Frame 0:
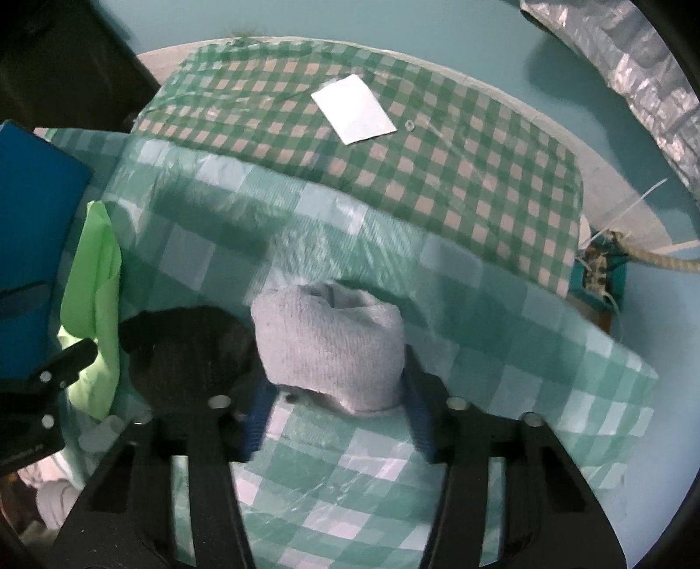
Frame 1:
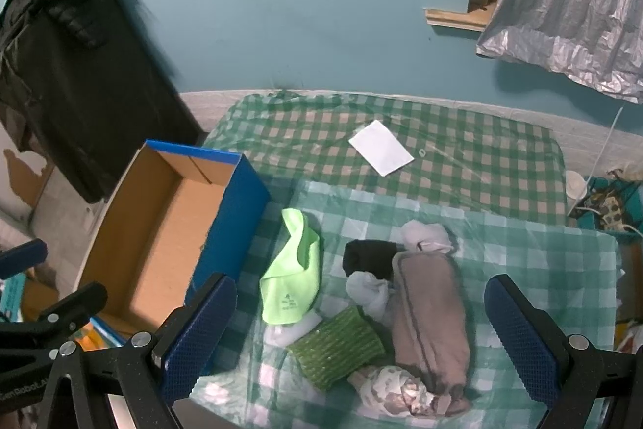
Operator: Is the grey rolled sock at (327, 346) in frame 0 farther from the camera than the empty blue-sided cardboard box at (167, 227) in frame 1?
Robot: no
